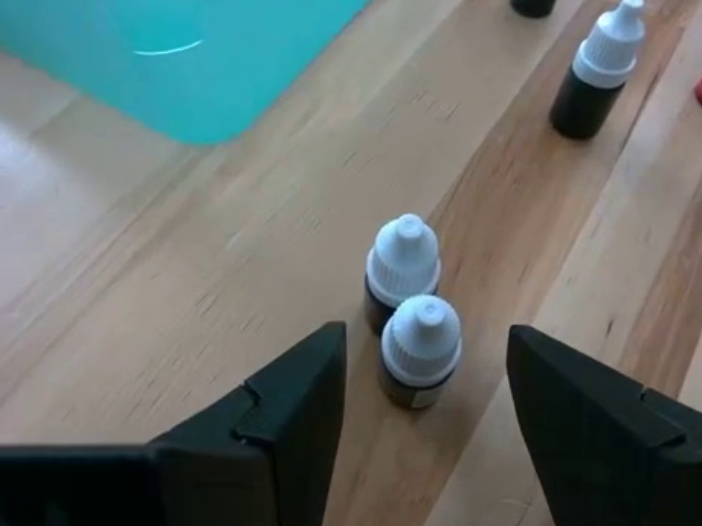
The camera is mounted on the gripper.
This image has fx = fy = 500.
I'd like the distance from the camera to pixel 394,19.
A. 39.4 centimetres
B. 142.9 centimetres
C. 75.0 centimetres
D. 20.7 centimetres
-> D
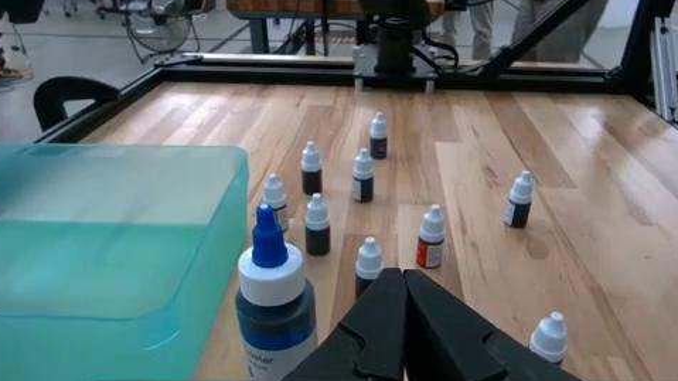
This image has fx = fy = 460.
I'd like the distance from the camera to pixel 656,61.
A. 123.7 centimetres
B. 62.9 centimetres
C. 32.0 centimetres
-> B
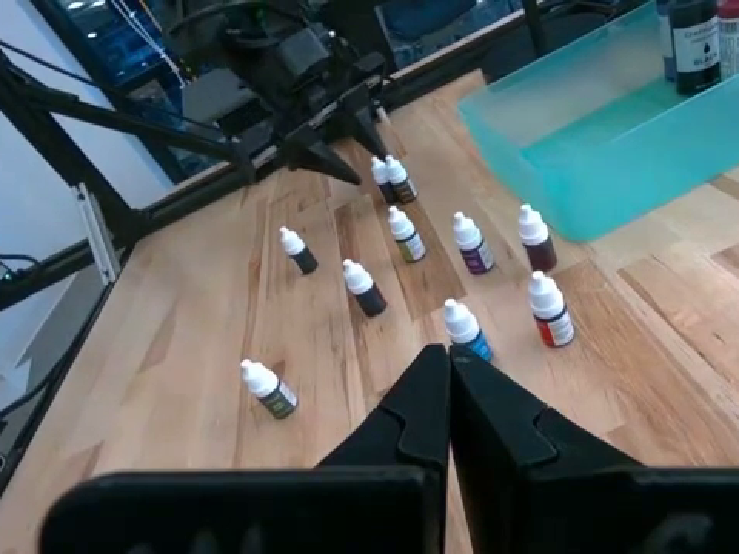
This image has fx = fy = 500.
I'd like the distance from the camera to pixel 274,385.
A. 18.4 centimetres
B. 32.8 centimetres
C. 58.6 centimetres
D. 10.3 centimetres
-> B
